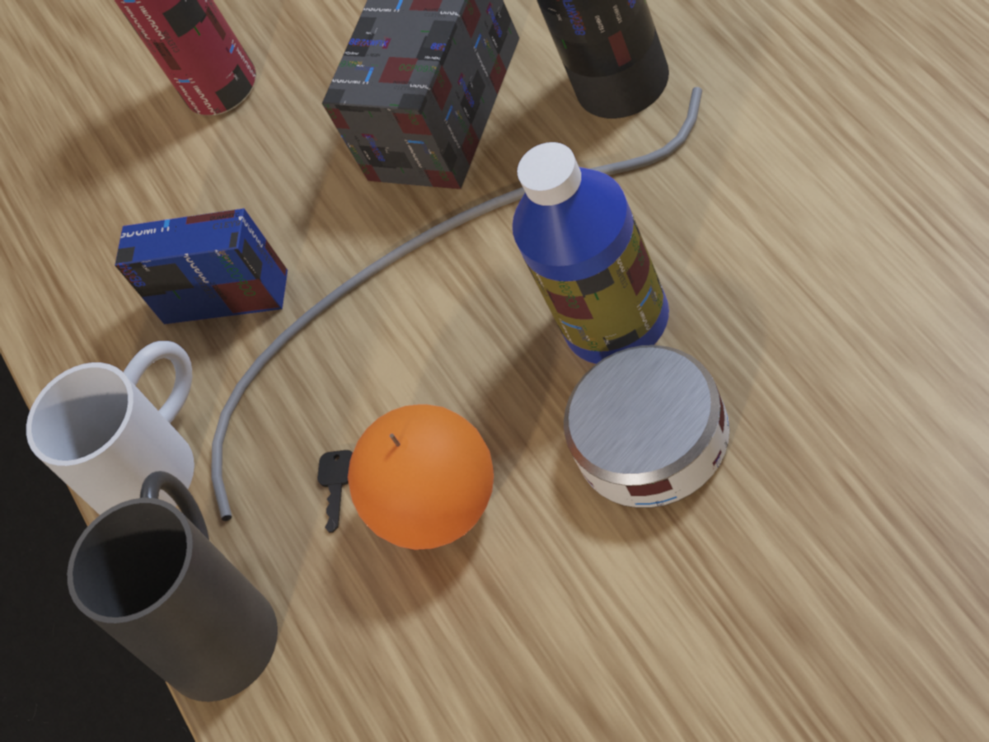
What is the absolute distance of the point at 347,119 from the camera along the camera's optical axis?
108.6 cm

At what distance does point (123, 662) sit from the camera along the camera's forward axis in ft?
6.060

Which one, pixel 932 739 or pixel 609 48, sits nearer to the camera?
pixel 932 739

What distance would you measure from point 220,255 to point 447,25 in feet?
0.634

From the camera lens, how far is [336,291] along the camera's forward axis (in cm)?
109.7

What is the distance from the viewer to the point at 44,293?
3.869 feet

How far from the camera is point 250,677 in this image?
97.7cm

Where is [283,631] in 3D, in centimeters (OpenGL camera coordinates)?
(-11.6, -14.3, -99.2)

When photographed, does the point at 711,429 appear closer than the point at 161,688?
Yes

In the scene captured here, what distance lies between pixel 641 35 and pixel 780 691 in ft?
1.314

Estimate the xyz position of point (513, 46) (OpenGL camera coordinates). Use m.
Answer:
(0.012, 0.209, -1.161)

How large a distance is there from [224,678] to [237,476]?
13.7cm

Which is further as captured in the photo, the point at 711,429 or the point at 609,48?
the point at 609,48

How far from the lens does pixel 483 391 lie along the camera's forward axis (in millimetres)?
1034

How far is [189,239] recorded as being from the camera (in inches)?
42.15

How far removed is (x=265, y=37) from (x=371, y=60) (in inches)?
7.16

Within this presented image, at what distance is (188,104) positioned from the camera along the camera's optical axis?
121.1 cm
